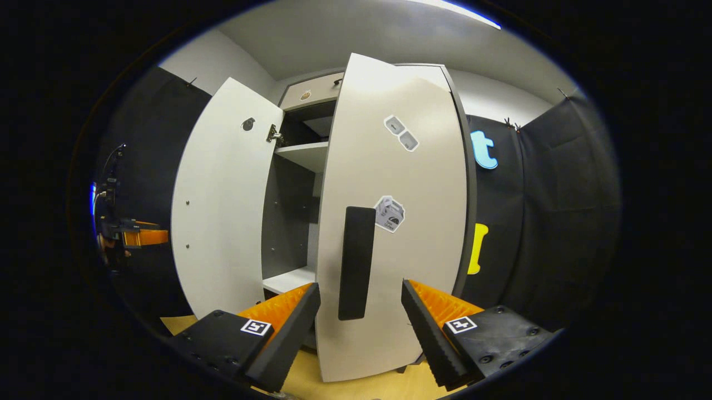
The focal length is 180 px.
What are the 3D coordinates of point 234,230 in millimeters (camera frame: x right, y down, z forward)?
(-292, 71, 346)

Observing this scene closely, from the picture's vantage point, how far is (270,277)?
0.467 m

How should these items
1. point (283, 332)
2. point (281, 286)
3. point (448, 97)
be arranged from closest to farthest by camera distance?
point (283, 332) < point (448, 97) < point (281, 286)

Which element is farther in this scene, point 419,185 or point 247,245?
point 247,245

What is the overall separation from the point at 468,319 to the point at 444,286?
0.795ft

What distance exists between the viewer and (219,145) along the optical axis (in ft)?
0.929

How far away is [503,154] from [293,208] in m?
1.159

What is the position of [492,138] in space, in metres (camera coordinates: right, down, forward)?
(0.832, -0.460, 0.789)

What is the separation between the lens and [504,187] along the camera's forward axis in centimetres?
73.7

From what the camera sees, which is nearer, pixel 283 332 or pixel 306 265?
pixel 283 332

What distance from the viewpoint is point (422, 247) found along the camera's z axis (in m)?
0.253

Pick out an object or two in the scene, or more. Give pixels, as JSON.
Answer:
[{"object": "black vertical handle", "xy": [356, 261]}]

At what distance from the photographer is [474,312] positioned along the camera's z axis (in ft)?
0.231

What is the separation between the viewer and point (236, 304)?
12.34 inches

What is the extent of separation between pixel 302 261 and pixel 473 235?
608 mm

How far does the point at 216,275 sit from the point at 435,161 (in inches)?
20.50

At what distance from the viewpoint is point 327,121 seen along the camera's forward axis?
564 mm

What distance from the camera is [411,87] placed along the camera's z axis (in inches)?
10.78
